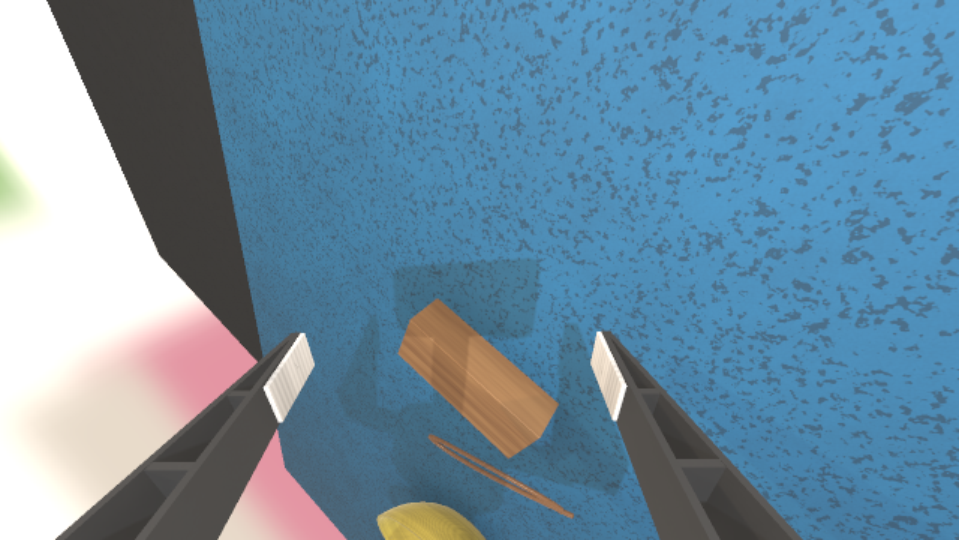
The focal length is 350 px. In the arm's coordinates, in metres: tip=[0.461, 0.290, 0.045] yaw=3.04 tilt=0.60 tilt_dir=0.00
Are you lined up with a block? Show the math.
Block: at (477, 378)
Where the gripper would land if it went straight down: (528, 272)
Gap right in the image ≈ -0.015 m
Gap up in the image ≈ -0.061 m
Image right, in the arm's axes = (cos(yaw), sin(yaw)) = (cos(3.04), sin(3.04)) = (-0.995, 0.101)
Image up, in the arm's axes = (-sin(yaw), cos(yaw)) = (-0.101, -0.995)
Move = gap right × image right + gap up × image up = -0.015 × (-0.995, 0.101) + (-0.061) × (-0.101, -0.995) = (0.021, 0.059) m
Goal = tip + move = (0.461, 0.290) + (0.021, 0.059) = (0.482, 0.349) m
Length of the move = √(0.021² + 0.059²) = 0.063 m
Lined up (within 0.02 m)? 0.063 ≥ 0.02, so no
